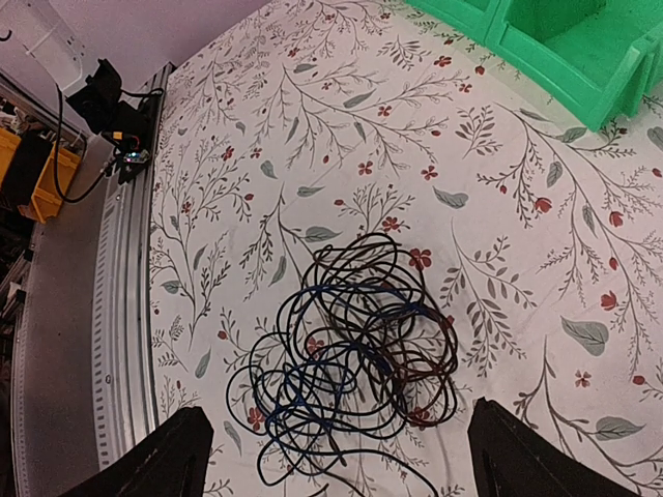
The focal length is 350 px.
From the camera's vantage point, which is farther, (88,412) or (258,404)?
(88,412)

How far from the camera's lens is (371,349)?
0.22 m

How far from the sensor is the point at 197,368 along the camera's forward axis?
0.932 feet

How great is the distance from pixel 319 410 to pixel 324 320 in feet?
0.21

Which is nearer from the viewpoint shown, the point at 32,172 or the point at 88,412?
the point at 88,412

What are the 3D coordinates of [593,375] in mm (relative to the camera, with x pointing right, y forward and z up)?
(151, 157, -75)

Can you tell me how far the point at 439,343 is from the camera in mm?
207

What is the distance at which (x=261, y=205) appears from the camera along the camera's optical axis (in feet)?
1.05

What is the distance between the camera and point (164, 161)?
1.469 ft

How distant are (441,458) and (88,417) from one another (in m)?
0.41

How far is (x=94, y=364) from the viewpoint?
35.6cm

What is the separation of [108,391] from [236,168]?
29.8 centimetres

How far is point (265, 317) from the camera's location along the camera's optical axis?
0.27 m

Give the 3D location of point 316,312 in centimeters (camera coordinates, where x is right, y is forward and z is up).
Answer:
(-1.2, 25.4, -4.8)

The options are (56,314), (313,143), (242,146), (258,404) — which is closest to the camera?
(258,404)

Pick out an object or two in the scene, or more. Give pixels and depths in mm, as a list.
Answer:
- aluminium rail [125, 312]: 361 mm

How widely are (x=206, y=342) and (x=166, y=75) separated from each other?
57.5 centimetres

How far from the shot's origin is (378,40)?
34.5 centimetres
